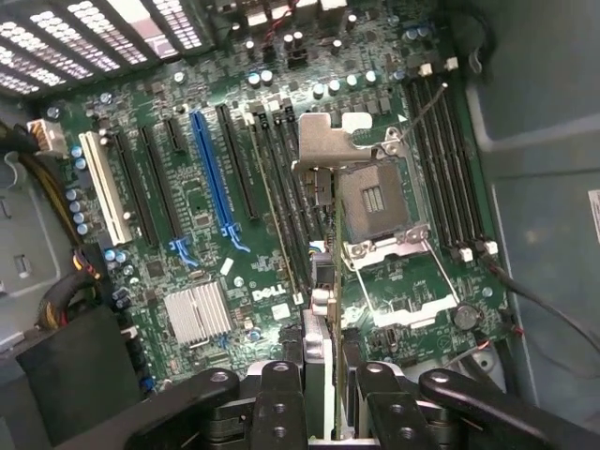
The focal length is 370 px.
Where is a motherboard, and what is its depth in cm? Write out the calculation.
Pixel: (217, 232)
Opposite edges: (79, 233), (476, 153)
Size in pixels = sqrt((476 - 79)^2 + (233 - 153)^2) = 405 px
Physical size: about 31.7 cm
Distance from the camera = focal length * physical size / size in pixels = 370 * 31.7 / 405 = 29.0 cm
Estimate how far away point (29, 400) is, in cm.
17.9
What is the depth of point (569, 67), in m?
0.187
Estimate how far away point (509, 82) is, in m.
0.240
